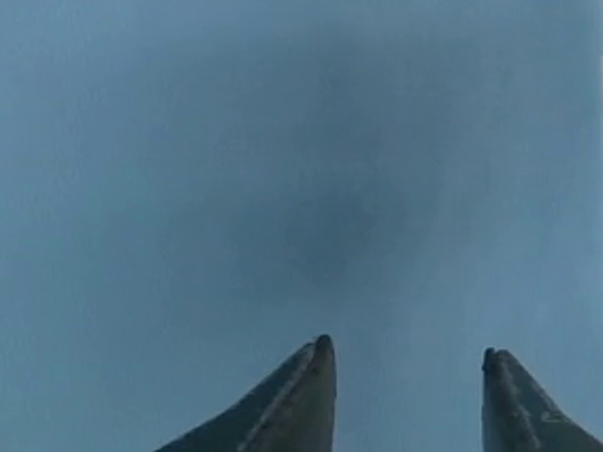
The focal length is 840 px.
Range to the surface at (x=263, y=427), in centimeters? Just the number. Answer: 10.3
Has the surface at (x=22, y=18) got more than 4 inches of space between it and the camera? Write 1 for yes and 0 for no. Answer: 1
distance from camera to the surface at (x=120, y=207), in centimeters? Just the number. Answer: 21.3
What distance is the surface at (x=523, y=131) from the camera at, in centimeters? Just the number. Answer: 24.8
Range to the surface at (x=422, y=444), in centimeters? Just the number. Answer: 25.6
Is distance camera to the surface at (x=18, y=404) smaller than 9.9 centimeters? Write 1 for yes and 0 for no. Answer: 0
